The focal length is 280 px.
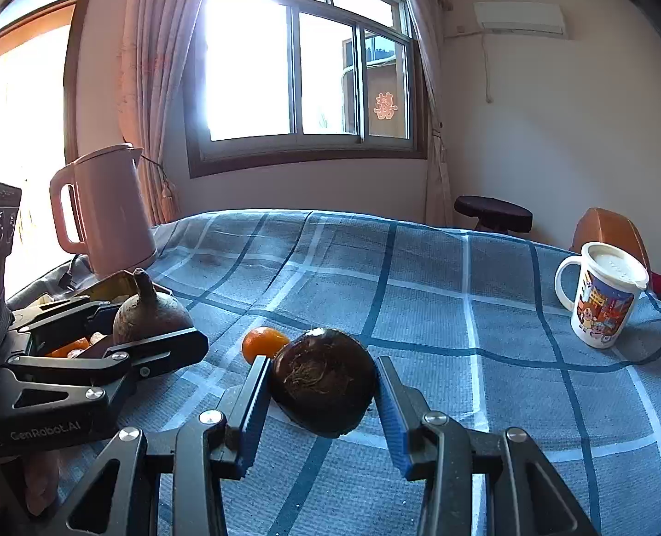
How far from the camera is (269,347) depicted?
208 mm

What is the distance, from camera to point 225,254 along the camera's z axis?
0.413m

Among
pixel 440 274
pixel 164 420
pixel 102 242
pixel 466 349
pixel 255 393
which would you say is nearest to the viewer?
pixel 255 393

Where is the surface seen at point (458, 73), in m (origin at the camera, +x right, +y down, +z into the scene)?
(1.128, -1.735, 1.868)

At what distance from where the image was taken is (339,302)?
0.309 m

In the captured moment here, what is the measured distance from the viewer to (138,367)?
0.309 feet

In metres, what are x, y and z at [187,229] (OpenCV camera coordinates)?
(-0.268, -0.077, 0.481)

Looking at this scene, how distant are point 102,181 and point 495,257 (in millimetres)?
604

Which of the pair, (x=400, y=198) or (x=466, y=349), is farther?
(x=400, y=198)

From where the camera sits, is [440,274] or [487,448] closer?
[487,448]

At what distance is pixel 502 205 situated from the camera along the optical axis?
1.767 meters

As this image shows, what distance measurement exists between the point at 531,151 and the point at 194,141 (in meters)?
2.289

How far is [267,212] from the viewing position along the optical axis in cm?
46.0

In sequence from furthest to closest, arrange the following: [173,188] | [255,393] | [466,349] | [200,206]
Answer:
[200,206], [173,188], [466,349], [255,393]

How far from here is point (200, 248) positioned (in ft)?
1.427

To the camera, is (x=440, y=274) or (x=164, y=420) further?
(x=440, y=274)

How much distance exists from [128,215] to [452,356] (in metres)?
0.510

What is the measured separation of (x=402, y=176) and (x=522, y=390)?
2.051 meters

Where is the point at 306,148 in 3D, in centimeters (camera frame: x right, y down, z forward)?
(-12.6, -66.5, 146.9)

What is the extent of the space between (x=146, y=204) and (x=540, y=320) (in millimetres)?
1199

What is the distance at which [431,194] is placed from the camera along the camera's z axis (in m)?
2.238

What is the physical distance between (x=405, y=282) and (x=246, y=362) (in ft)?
0.674

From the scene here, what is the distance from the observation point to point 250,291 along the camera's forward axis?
33.7 centimetres
